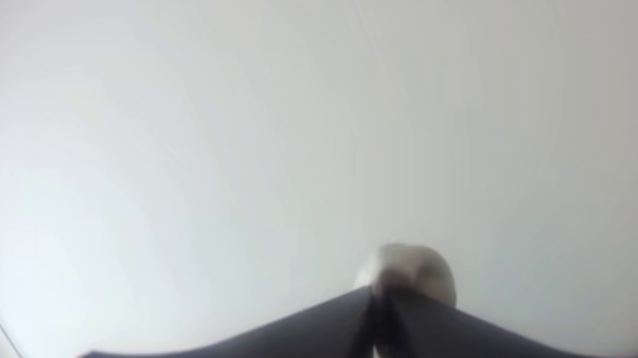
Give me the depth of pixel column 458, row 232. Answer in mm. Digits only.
584

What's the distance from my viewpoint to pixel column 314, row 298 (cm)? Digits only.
66.4

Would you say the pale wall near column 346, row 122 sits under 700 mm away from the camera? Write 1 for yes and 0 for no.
1

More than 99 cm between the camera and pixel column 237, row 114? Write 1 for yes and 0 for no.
0

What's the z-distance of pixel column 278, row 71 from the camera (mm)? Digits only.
570

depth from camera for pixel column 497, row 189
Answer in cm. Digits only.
55.4

